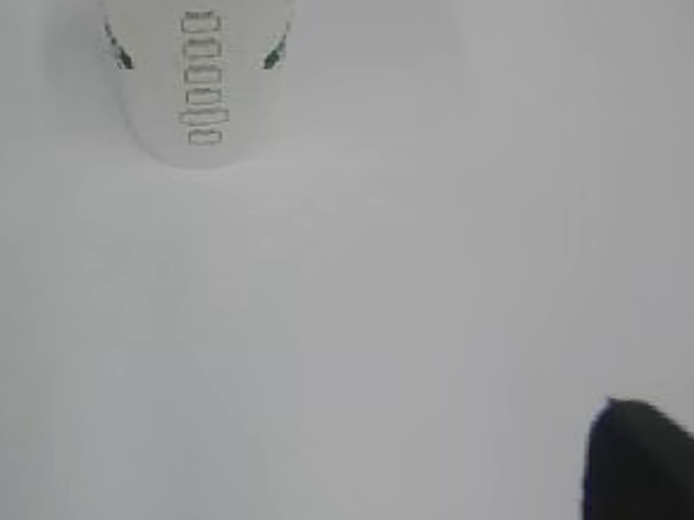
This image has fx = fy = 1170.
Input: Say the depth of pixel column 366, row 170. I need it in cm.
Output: I'd estimate 45.6cm.
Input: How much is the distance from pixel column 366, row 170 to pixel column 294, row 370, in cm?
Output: It comes to 9.2cm.
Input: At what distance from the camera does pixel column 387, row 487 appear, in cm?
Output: About 38.5cm.
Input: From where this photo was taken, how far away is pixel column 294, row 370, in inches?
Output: Depth: 16.0in.
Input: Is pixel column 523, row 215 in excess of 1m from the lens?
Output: no
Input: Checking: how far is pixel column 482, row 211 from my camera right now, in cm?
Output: Looks like 44.9cm.
